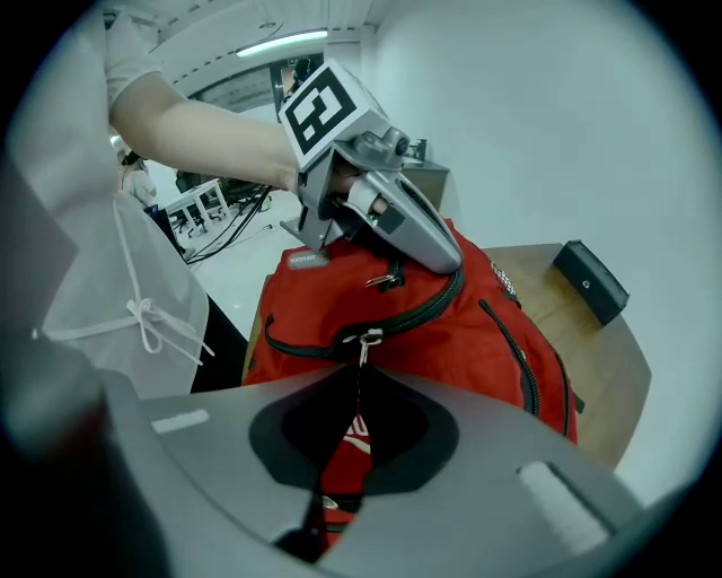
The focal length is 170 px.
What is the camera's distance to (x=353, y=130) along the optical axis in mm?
89

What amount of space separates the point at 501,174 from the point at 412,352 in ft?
3.235

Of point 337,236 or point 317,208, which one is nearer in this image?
point 317,208

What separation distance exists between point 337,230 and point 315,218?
2.6 centimetres

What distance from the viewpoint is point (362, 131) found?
95 mm

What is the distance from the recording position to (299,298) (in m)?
0.176

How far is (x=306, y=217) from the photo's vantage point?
0.516 ft

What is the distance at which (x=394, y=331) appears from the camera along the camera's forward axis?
4.64 inches

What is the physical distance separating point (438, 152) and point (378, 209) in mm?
1418

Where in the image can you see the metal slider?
(369, 335)

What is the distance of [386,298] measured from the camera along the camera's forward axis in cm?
14.5

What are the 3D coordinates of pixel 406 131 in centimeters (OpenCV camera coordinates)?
(45.2, -155.4, 134.9)

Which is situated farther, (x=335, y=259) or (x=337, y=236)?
(x=335, y=259)

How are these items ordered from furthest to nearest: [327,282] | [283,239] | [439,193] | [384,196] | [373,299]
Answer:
[283,239] → [439,193] → [327,282] → [373,299] → [384,196]

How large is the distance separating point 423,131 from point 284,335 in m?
1.738

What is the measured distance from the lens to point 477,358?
11.6 centimetres

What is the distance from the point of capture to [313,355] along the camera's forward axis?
138mm

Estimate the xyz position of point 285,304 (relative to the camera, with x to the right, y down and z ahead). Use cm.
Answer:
(-8.4, 2.1, 17.9)
